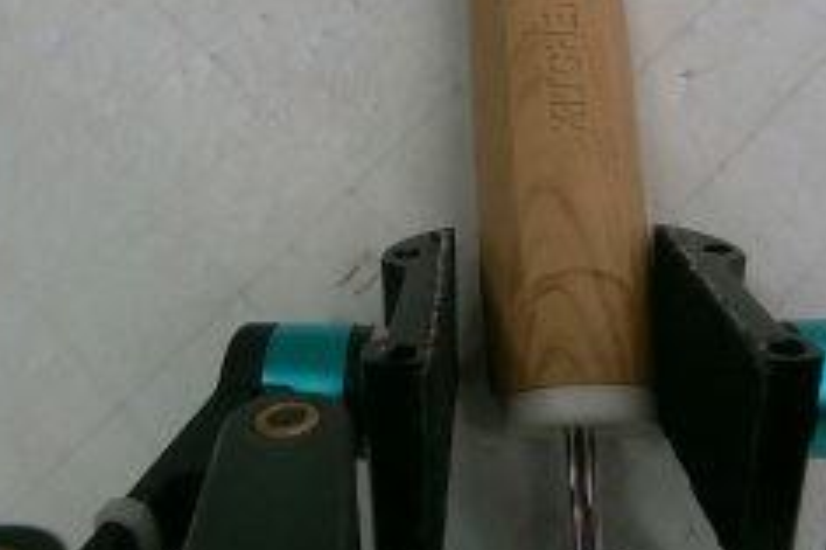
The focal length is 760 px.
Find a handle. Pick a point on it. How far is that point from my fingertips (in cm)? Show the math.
Where the fingertips would meet: pixel (535, 309), depth: about 11.2 cm
Handle: pixel (565, 239), depth: about 9.4 cm
Forward = object depth - fingertip depth = 9.4 - 11.2 = -1.8 cm
Right of the fingertips: about 0.2 cm
Down from the fingertips: about -1.0 cm
Straight-line distance = sqrt(forward^2 + right^2 + down^2) = sqrt((-1.8)^2 + 0.2^2 + (-1.0)^2) = 2.1 cm
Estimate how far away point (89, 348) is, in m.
0.12
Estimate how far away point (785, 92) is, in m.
0.12
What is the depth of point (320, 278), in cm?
11.6
